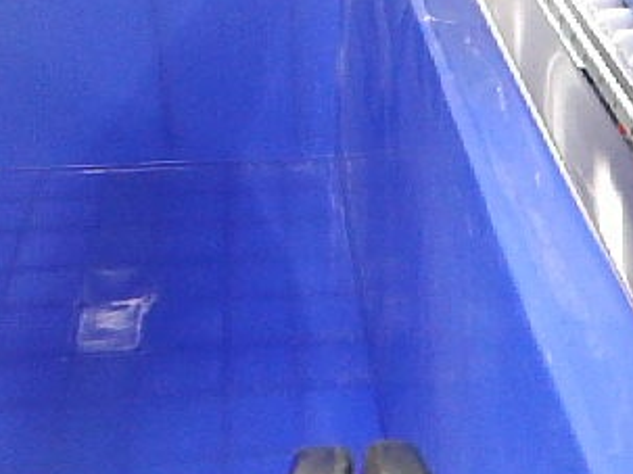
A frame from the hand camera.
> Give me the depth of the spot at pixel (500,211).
approximately 211 mm
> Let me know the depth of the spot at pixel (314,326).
approximately 436 mm
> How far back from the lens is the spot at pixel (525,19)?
approximately 652 mm
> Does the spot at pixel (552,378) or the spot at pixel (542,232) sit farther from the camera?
the spot at pixel (542,232)
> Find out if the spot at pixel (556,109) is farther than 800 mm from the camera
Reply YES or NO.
NO
